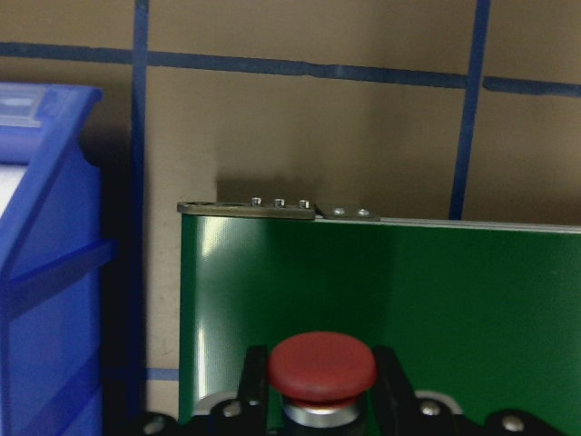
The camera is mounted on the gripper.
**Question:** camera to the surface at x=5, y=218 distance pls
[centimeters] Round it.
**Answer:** 20 cm.

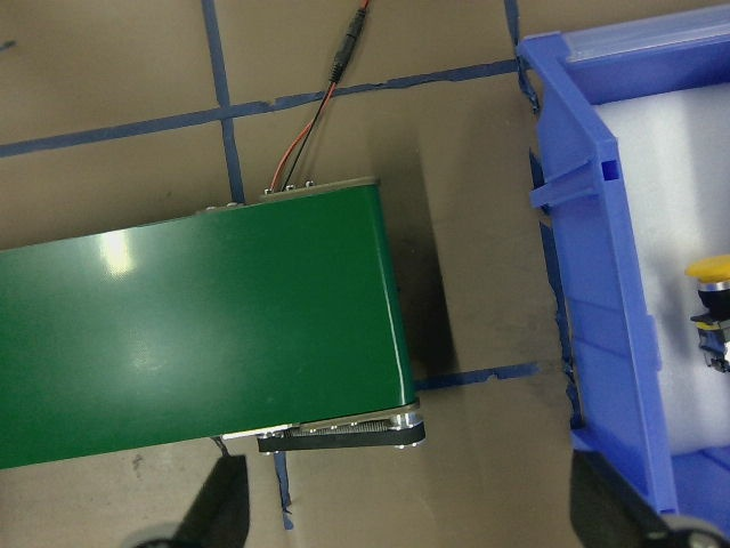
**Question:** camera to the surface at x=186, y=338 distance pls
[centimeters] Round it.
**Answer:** 36 cm.

